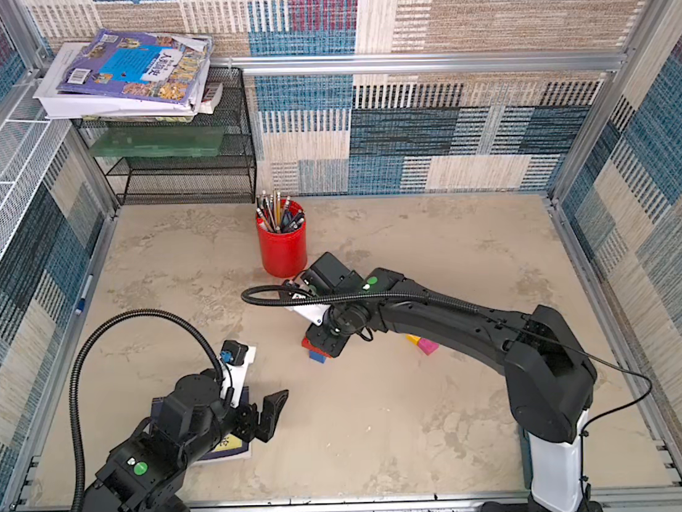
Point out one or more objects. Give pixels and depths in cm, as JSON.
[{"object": "dark blue notebook", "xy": [232, 444], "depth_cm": 82.9}, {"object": "pencils in cup", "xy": [275, 213], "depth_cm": 102.5}]
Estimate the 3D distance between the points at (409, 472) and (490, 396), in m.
0.220
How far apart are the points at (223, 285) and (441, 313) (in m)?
0.613
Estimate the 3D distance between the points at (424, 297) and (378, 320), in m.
0.077
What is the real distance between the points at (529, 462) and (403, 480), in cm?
21.5
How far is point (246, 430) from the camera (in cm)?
69.5
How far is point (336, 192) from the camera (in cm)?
127.0
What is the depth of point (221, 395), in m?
0.709
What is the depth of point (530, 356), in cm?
49.2
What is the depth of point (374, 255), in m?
1.116
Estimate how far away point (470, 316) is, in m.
0.558
